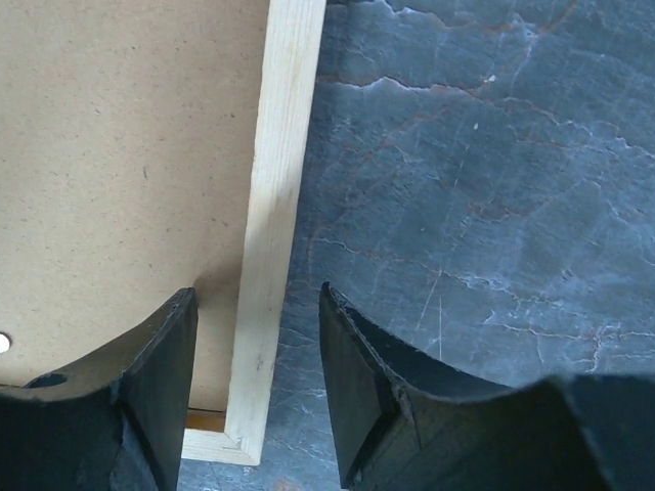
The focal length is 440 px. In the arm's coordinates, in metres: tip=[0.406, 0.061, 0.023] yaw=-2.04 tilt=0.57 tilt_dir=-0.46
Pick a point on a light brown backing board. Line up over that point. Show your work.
Light brown backing board: pixel (43, 122)
Where the gripper would land: (258, 296)
Gap right in the picture: about -0.068 m
Gap up in the picture: about 0.056 m
Picture right, in the arm's axes = (cos(yaw), sin(yaw)) = (cos(-2.04), sin(-2.04)) = (-0.452, -0.892)
Picture up, in the arm's axes = (-sin(yaw), cos(yaw)) = (0.892, -0.452)
Move = gap right * picture right + gap up * picture up = -0.068 * (-0.452, -0.892) + 0.056 * (0.892, -0.452) = (0.081, 0.035) m
New position = tip + move = (0.406, 0.061) + (0.081, 0.035) = (0.487, 0.096) m
Distance to move = sqrt(0.081^2 + 0.035^2) = 0.088 m
Lined up before moving (within 0.02 m)? 0.088 >= 0.02, so no
